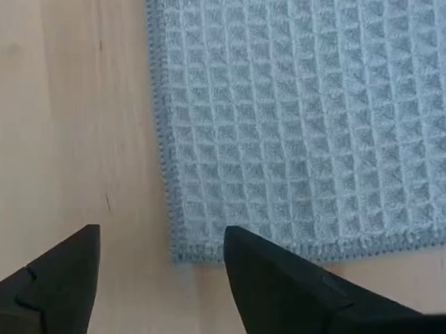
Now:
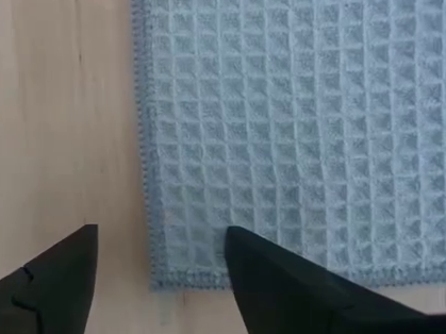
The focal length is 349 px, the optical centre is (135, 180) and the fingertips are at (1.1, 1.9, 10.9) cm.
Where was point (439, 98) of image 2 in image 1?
[436, 65]
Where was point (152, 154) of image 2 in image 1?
[168, 136]
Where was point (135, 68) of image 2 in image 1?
[151, 60]
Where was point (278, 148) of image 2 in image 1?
[285, 126]
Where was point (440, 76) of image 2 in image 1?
[434, 44]
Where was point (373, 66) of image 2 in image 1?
[369, 42]
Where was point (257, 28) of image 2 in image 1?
[260, 19]
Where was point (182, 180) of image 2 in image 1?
[197, 159]
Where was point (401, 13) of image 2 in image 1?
out of view
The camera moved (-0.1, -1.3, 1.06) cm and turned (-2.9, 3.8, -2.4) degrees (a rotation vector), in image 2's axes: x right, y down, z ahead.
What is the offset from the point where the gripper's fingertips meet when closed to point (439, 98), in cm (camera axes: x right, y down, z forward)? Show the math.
Match in image 1: (436, 65)
Lens distortion: small
Without the rotation = (436, 65) rotated by (2.9, -3.8, 2.4) degrees = (407, 64)
Shift in y = 64 - 98 = -34 px
Pixels from centre = 64 - 180 = -116 px
Depth = (focal length * move down - pixels from centre * move ahead) / shift = (349 * (-1.3) - (-116) * 1.06) / (-34) = (-453.7 - (-122.96)) / (-34) = -330.74 / (-34) = 9.7 cm
Right of the camera = (x - centre x) * depth / focal length = (439 - 135) * 9.7 / 349 = 8.4 cm
Down from the camera = (y - centre y) * depth / focal length = (98 - 180) * 9.7 / 349 = -2.3 cm
From the fingertips = (right, down, depth) - fingertips = (8.4, -2.3, 9.7) - (1.1, 1.9, 10.9) = (7.3, -4.2, -1.2) cm
Between the fingers? no
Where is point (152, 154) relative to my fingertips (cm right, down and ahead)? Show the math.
Match in image 1: (168, 136)
Lens distortion: small
Without the rotation = (168, 136) rotated by (2.9, -3.8, 2.4) degrees = (147, 119)
Shift in y = 119 - 154 = -35 px
Pixels from centre = 119 - 180 = -61 px
Depth = (focal length * move down - pixels from centre * move ahead) / shift = (349 * (-1.3) - (-61) * 1.06) / (-35) = (-453.7 - (-64.66)) / (-35) = -389.04 / (-35) = 11.1 cm
Right of the camera = (x - centre x) * depth / focal length = (152 - 135) * 11.1 / 349 = 0.5 cm
Down from the camera = (y - centre y) * depth / focal length = (154 - 180) * 11.1 / 349 = -0.8 cm
From the fingertips = (right, down, depth) - fingertips = (0.5, -0.8, 11.1) - (1.1, 1.9, 10.9) = (-0.6, -2.7, 0.2) cm
Between the fingers? no
